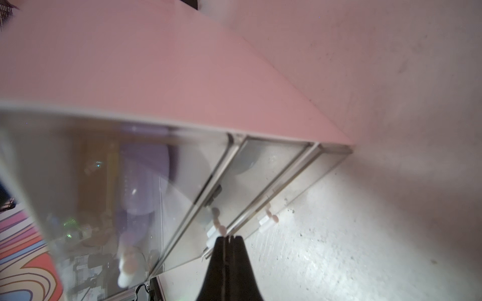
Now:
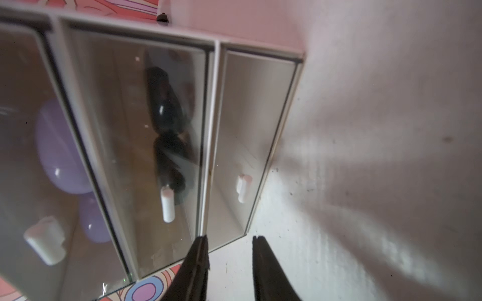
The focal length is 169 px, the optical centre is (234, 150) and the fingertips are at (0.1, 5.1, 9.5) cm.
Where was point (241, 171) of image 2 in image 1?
[269, 210]
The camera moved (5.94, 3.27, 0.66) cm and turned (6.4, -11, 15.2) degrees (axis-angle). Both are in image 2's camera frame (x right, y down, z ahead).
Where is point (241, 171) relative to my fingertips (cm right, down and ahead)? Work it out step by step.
Match in image 1: (269, 210)
Lens distortion: small
Corrected for the turn = (269, 210) rotated by (-6.4, 11, -15.2) degrees = (326, 220)
Disparity in x = 326 - 241 = 85 px
Pixels from centre = 326 - 234 = 92 px
Depth = (focal length * move right - pixels from centre * move ahead) / disparity = (169 * 5.94 - 92 * 0.66) / 85 = (1003.86 - 60.72) / 85 = 943.14 / 85 = 11.1 cm
Right of the camera = (x - centre x) * depth / focal length = (241 - 234) * 11.1 / 169 = 0.5 cm
Down from the camera = (y - centre y) * depth / focal length = (171 - 150) * 11.1 / 169 = 1.4 cm
Offset = (right, down, depth) - fingertips = (0.5, 1.4, 11.1) - (0.1, 5.1, 9.5) = (0.4, -3.7, 1.6) cm
Would closing now pinch that exact spot? no
